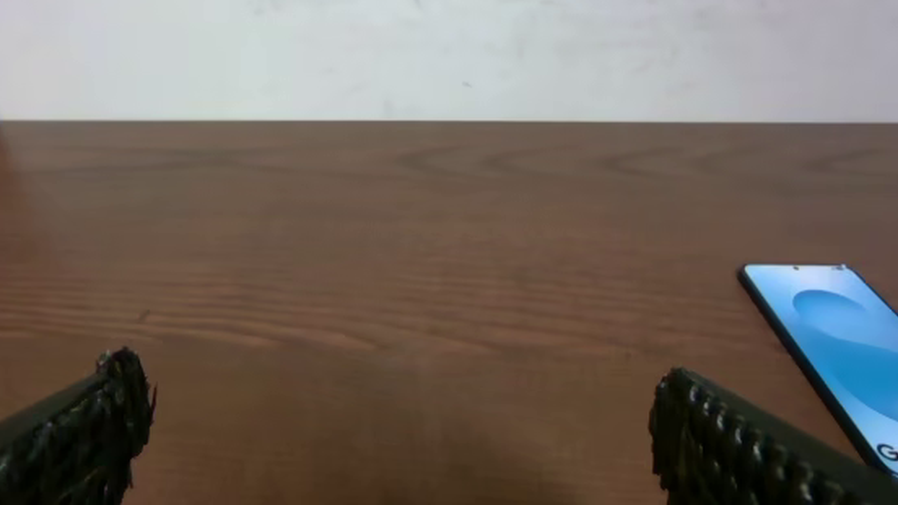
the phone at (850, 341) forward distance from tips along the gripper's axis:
17.4 cm
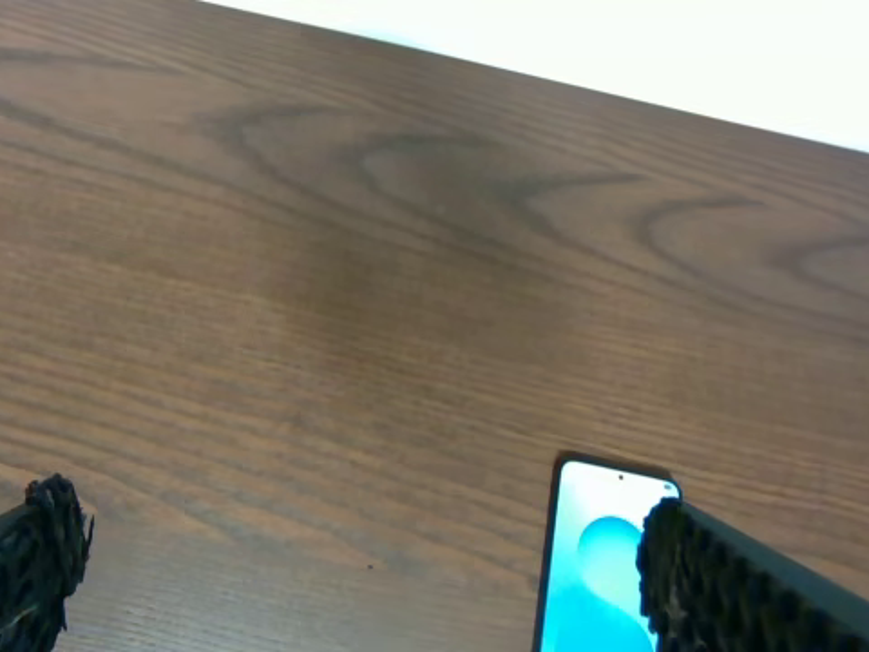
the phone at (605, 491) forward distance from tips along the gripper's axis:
19.3 cm
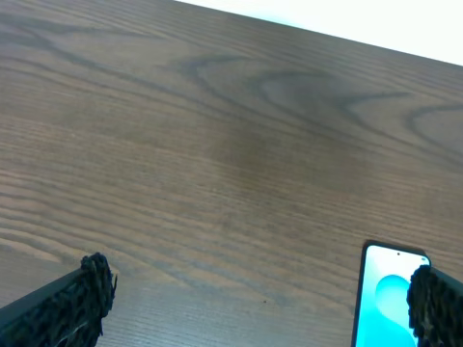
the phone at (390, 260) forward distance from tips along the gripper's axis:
19.4 cm
